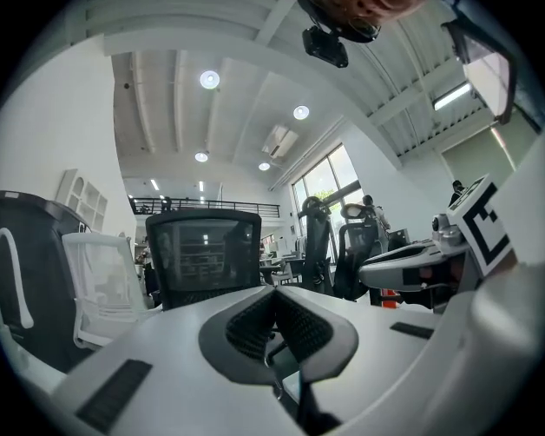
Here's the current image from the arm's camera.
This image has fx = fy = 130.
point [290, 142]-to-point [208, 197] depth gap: 0.98 m.
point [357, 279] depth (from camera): 0.94 m.
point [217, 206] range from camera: 5.38 m.
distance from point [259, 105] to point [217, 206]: 4.15 m.
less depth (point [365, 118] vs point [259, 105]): Point [365, 118].
